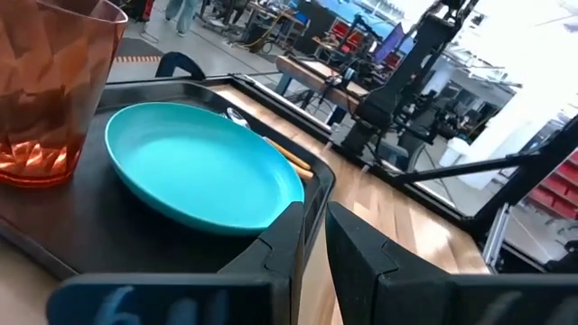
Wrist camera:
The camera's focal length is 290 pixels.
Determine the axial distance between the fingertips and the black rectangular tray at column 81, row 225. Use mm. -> 111 millimeters
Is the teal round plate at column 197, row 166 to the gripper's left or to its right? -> left
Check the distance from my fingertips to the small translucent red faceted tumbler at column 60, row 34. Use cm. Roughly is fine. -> 20 centimeters
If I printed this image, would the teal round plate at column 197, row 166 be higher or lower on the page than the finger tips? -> higher
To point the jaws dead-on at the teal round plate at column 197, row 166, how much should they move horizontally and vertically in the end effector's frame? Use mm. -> left by 134 millimeters, down by 77 millimeters
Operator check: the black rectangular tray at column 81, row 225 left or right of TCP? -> left
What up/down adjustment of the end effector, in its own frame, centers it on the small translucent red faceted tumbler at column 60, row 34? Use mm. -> up by 71 millimeters
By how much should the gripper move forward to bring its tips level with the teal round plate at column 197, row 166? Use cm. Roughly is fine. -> 26 centimeters
